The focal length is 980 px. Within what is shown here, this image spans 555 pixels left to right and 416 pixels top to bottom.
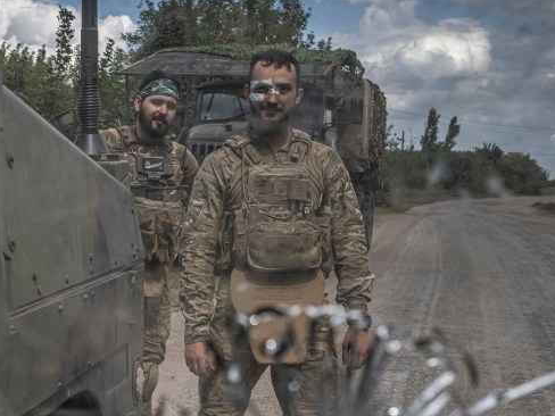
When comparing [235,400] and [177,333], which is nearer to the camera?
[235,400]

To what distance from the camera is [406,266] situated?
4866 mm

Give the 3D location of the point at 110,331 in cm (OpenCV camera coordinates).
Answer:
(-54, 40, 315)

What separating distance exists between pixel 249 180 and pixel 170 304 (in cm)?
216

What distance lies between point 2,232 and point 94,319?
0.90 meters

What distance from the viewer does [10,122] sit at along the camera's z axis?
226cm

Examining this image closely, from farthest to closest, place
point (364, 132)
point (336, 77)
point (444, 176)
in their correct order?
point (364, 132) > point (336, 77) > point (444, 176)

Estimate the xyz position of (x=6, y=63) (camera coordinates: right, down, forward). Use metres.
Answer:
(-0.82, -0.44, 2.95)

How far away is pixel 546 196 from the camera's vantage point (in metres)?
2.78

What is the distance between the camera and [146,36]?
357cm

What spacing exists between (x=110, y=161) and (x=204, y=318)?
745 millimetres

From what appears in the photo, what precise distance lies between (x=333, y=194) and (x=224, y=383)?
0.83m

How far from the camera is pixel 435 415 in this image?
5.51ft

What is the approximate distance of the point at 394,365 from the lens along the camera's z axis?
10.3 ft

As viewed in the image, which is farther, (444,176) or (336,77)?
(336,77)

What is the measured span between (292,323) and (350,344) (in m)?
0.24

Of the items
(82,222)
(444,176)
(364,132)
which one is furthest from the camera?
(364,132)

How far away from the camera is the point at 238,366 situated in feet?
11.1

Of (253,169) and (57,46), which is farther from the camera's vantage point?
(253,169)

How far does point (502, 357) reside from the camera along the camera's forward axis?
4264 mm

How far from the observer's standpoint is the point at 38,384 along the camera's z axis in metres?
2.28

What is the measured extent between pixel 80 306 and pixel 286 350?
0.61 meters

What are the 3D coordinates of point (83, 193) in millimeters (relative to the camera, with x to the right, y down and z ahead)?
(-582, -44, 2909)
